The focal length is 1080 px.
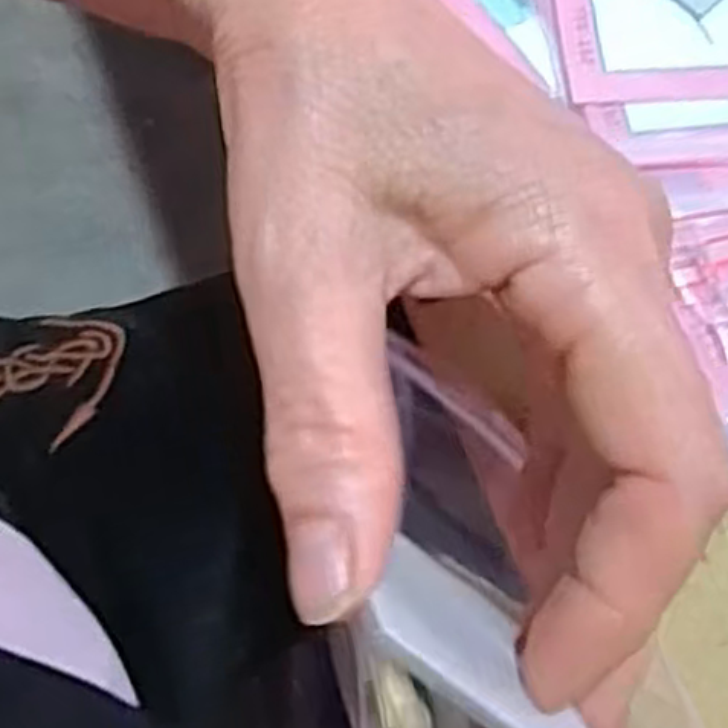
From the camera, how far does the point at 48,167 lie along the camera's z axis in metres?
1.099

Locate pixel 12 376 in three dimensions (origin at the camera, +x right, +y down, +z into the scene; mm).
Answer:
(-135, 4, 410)

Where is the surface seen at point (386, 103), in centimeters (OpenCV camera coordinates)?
(0.4, -4.5, 18.2)

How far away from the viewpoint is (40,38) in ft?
3.829

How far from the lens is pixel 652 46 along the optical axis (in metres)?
0.319

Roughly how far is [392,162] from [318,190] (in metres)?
0.014

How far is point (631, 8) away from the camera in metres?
0.323

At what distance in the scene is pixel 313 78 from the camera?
0.185 metres

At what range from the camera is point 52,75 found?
1152 mm

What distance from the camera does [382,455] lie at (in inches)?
6.85

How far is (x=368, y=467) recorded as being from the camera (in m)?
0.172

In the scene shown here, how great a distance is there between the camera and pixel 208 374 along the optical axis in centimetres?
44.3

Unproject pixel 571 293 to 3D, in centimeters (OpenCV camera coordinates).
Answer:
(3.3, -1.2, 17.2)

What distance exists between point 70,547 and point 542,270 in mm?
300

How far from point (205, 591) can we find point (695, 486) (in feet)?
0.962
